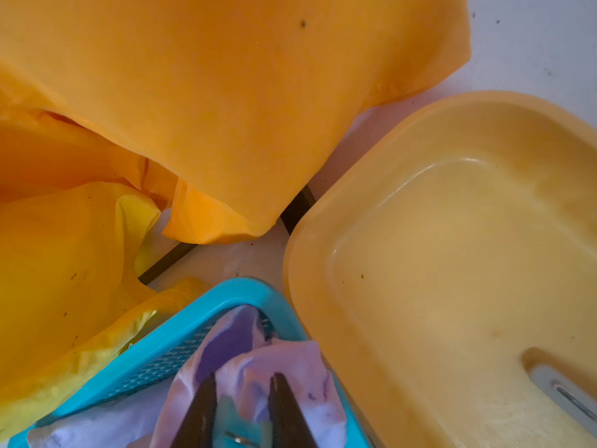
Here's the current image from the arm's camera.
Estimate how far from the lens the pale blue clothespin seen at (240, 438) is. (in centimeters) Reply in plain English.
The pale blue clothespin seen at (240, 438) is at a depth of 7.4 cm.
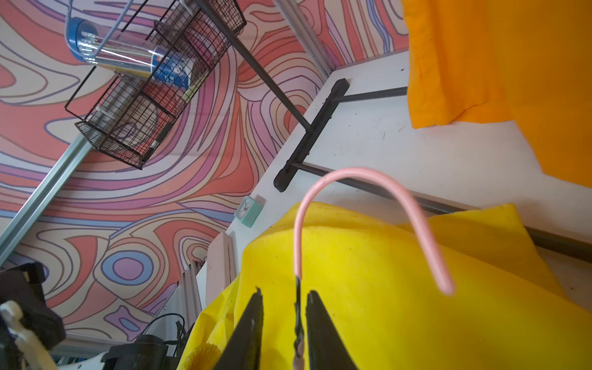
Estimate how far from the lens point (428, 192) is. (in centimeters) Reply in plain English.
Point (428, 192) is at a depth of 26.8 cm.
